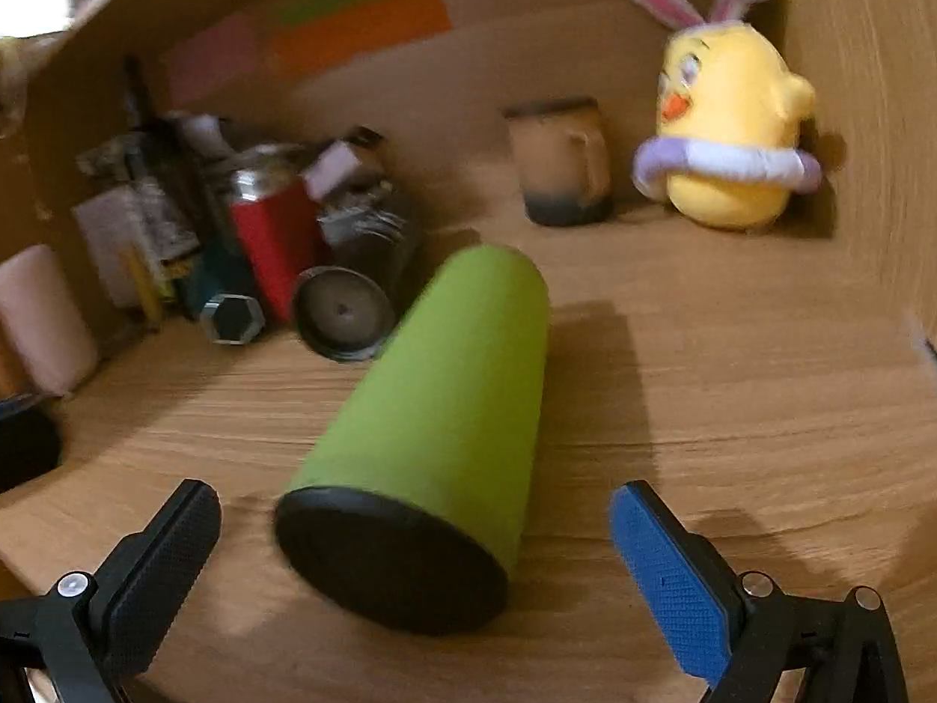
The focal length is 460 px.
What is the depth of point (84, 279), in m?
0.473
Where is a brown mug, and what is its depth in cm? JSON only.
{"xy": [557, 138], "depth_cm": 34.7}
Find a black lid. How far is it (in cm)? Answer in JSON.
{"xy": [386, 560], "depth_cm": 10.6}
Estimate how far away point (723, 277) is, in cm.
25.4
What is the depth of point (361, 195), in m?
0.454
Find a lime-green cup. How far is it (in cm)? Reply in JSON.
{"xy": [403, 513], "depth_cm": 9.7}
